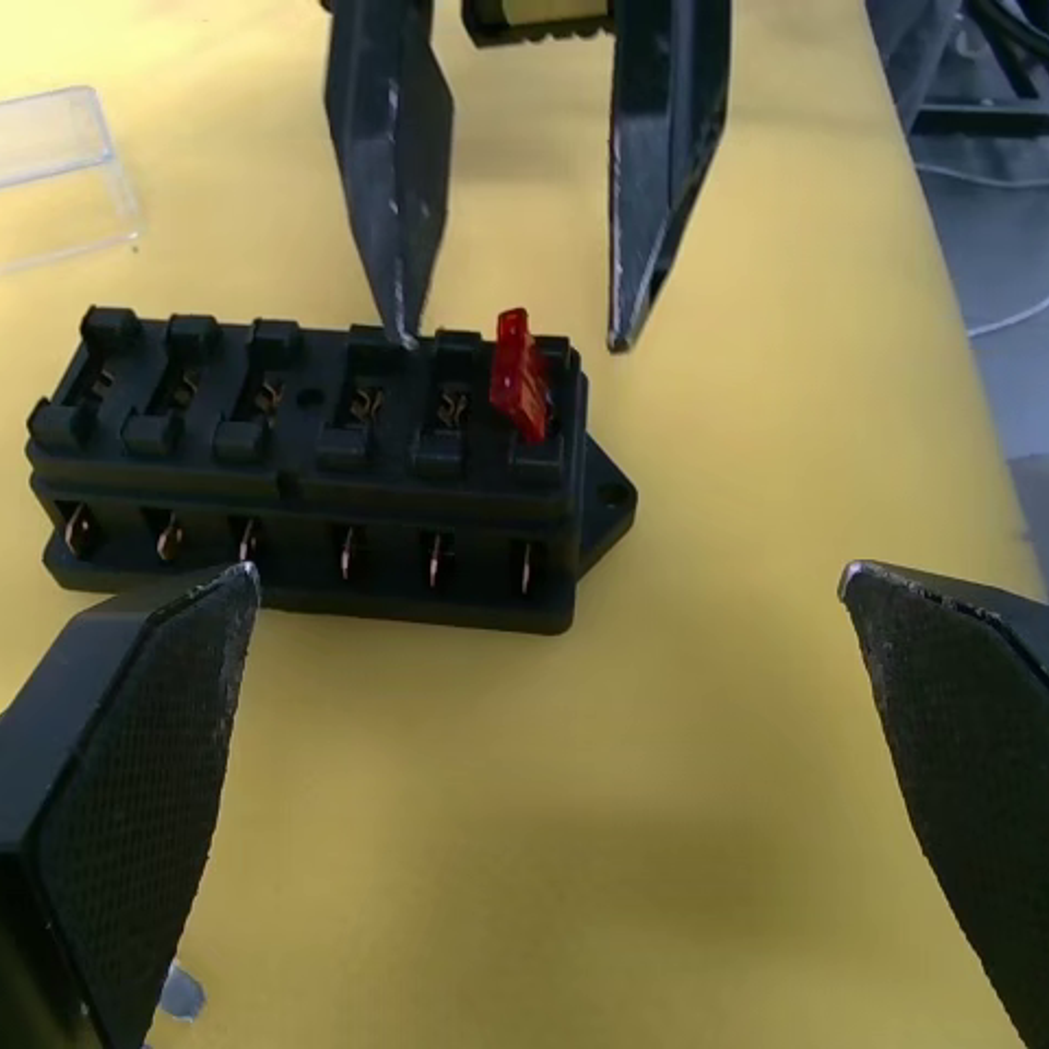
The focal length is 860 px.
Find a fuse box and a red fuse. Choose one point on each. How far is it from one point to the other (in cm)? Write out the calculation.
Fuse box: pixel (326, 468), depth ≈ 13.7 cm
Red fuse: pixel (519, 370), depth ≈ 13.7 cm
Difference across the image ≈ 3.4 cm
Depth difference = 13.7 - 13.7 = 0.0 cm
Total distance = √(difference across the image² + depth difference²) = √(3.4² + 0.0²) = 3.4 cm
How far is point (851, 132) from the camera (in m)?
0.240
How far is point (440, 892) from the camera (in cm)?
12.6
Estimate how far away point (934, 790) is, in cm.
8.3
